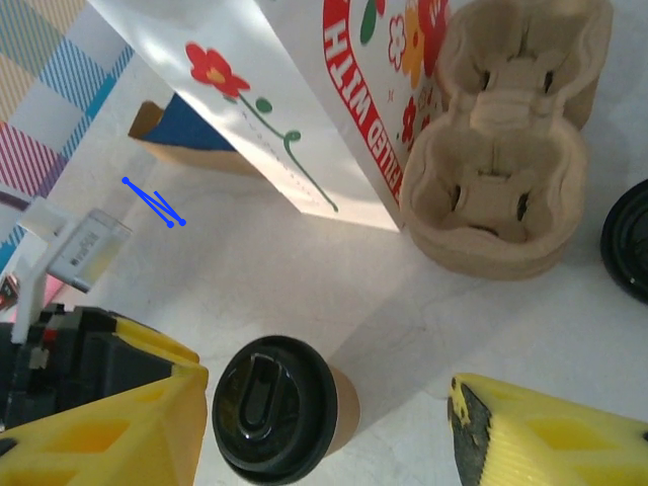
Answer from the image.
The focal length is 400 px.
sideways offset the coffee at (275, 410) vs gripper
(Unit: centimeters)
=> Maybe 2.8 centimetres to the left.
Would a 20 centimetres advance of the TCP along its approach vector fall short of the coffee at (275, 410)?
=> no
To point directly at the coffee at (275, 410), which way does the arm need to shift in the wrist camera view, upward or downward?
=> Shift down.
